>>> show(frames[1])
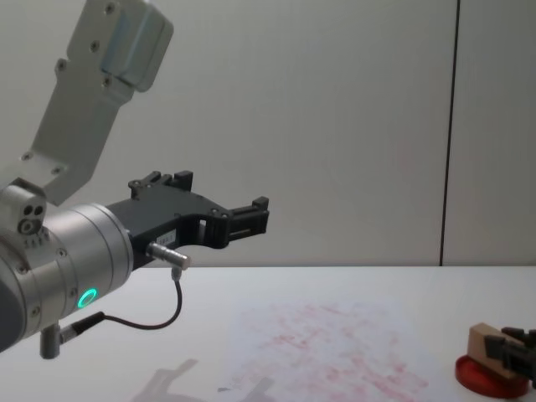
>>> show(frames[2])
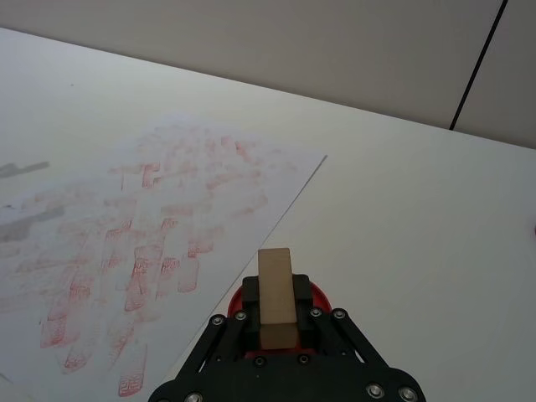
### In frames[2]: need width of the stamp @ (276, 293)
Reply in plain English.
From the image, the width of the stamp @ (276, 293) is estimated at 1.7 cm.

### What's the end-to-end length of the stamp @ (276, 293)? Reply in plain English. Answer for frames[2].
The actual length of the stamp @ (276, 293) is close to 4.8 cm.

